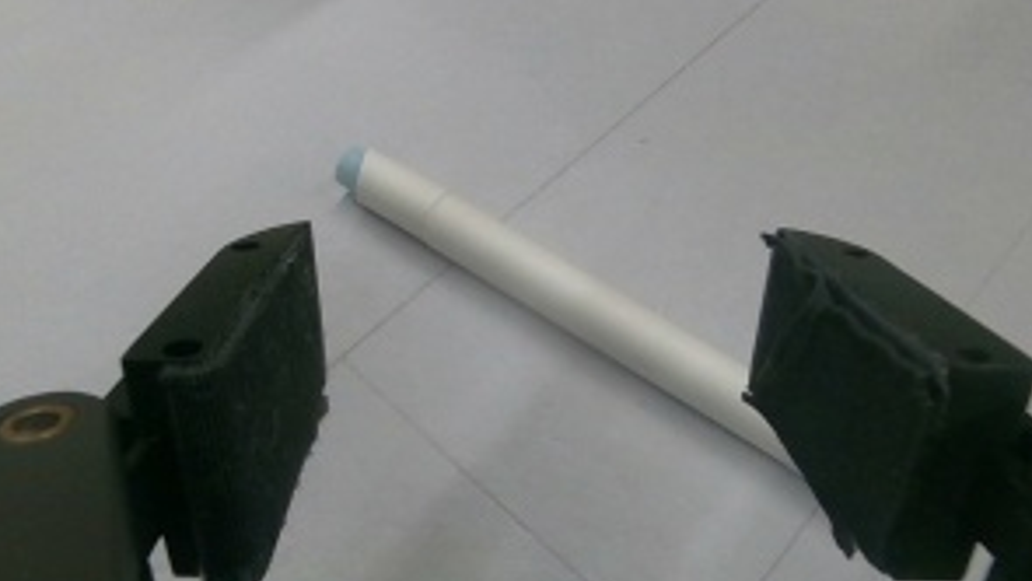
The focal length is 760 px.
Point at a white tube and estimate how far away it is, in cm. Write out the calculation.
Pixel: (512, 264)
Edges: (560, 323), (589, 275)
Apparent size = sqrt((589 - 560)**2 + (323 - 275)**2) = 56 px
Physical size ~ 1.2 cm
Distance = focal length * physical size / apparent size = 760 * 1.2 / 56 = 16.3 cm
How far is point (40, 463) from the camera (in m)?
0.07
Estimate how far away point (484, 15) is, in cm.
21.5
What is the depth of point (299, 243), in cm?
10.4
